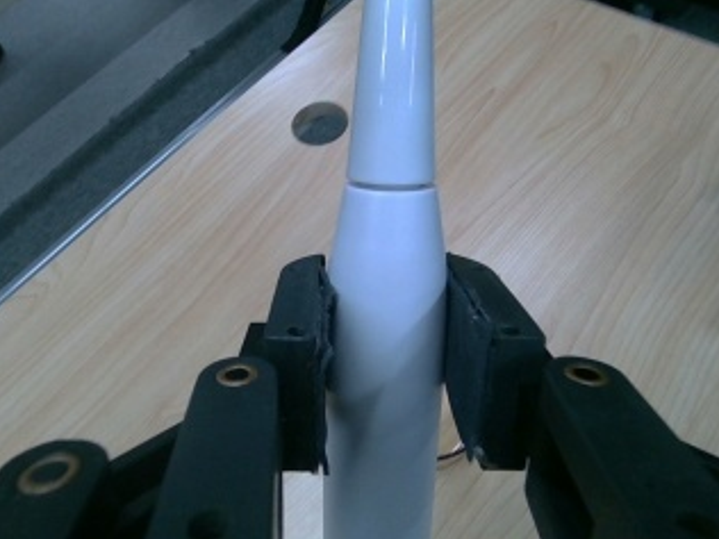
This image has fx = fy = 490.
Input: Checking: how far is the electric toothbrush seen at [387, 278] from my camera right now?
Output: Around 8.9 cm.
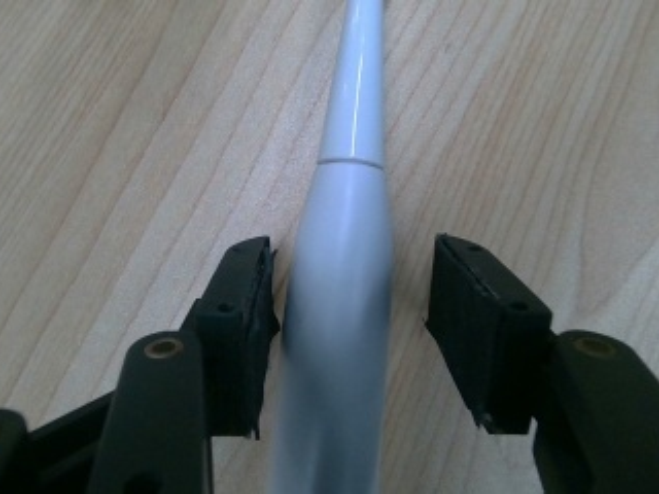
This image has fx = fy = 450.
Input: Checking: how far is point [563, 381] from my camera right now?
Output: Around 6.4 cm.
